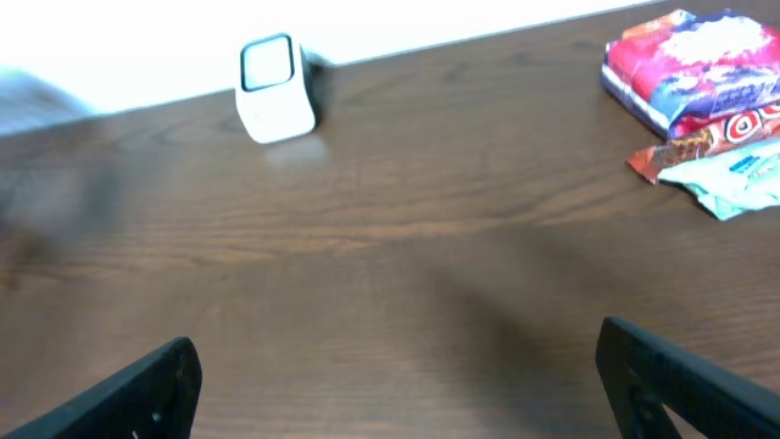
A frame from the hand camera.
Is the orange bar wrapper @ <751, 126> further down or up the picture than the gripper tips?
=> In the picture, the orange bar wrapper @ <751, 126> appears further up.
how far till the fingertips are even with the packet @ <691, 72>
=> Looking down the gripper's axis, the fingertips are behind the packet @ <691, 72> by 30.0 cm.
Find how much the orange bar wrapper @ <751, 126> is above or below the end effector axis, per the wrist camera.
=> In the wrist camera image, the vertical offset of the orange bar wrapper @ <751, 126> from the gripper's pointing line is 0.3 cm up.
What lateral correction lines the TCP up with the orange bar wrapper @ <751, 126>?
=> The side-to-side move that centers the gripper on the orange bar wrapper @ <751, 126> is 31.1 cm right.
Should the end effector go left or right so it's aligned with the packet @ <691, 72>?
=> To center on the packet @ <691, 72>, the arm must translate right.
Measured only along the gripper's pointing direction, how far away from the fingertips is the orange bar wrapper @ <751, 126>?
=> Counting only the direction the gripper points, the orange bar wrapper @ <751, 126> is ahead of the jaw tips by 26.9 cm.
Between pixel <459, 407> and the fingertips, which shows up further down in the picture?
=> In the picture, pixel <459, 407> appears further down.
